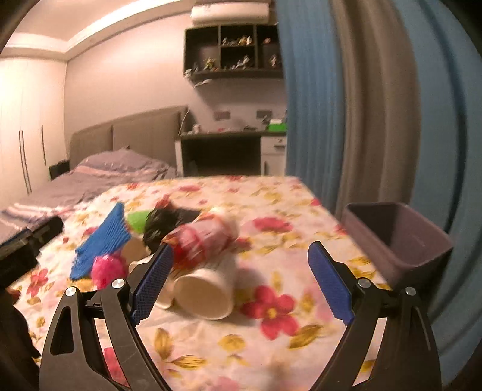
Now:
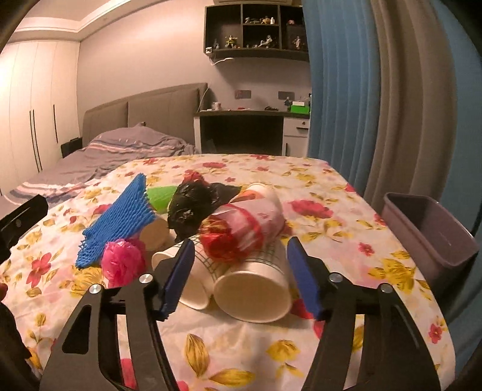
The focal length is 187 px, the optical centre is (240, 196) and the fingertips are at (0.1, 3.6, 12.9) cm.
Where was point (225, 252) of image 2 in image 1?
[178, 262]
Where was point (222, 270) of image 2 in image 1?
[181, 277]
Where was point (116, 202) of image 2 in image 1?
[102, 225]
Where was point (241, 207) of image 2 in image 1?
[190, 227]
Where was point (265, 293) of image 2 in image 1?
[214, 295]
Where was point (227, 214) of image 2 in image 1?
[180, 233]
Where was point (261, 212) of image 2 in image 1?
[204, 230]
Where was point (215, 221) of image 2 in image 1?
[171, 238]
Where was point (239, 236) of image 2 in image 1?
[186, 249]
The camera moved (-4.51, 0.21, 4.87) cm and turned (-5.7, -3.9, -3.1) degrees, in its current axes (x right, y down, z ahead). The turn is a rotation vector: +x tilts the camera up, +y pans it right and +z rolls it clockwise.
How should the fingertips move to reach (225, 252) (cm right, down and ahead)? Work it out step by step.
In image 1: (178, 262)
Lens distortion: too large to triangulate
Depth ≈ 14.4 cm
Right of the camera = (x − centre x) × depth / focal length = (225 − 240) × 14.4 / 187 = -1.2 cm
Down from the camera = (y − centre y) × depth / focal length = (252 − 196) × 14.4 / 187 = 4.3 cm
Offset = (right, down, depth) − fingertips = (-1.2, 4.3, 14.4) − (0.1, 3.6, 12.9) = (-1.3, 0.7, 1.5) cm
Between the fingers? maybe
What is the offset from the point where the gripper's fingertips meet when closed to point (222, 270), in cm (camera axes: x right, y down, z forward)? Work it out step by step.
In image 1: (181, 277)
Lens distortion: too large to triangulate
Depth ≈ 16.3 cm
Right of the camera ≈ -1.6 cm
Down from the camera ≈ 6.8 cm
Offset = (right, down, depth) − fingertips = (-1.6, 6.8, 16.3) − (0.1, 3.6, 12.9) = (-1.7, 3.2, 3.4) cm
Between the fingers? no
